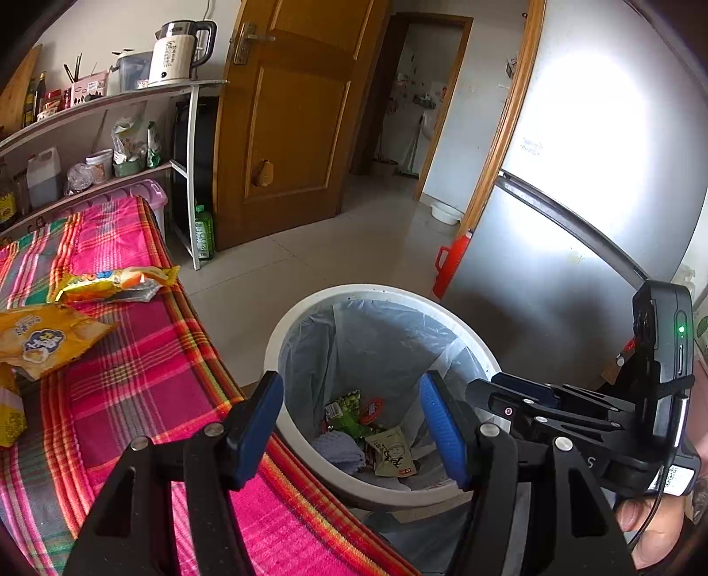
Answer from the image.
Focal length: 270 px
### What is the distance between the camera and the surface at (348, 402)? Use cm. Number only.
36.3

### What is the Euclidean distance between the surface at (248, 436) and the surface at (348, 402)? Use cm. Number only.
30.8

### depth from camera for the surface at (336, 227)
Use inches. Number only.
59.2

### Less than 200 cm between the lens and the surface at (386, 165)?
no

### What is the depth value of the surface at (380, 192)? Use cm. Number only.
226.4

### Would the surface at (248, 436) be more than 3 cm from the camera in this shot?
yes

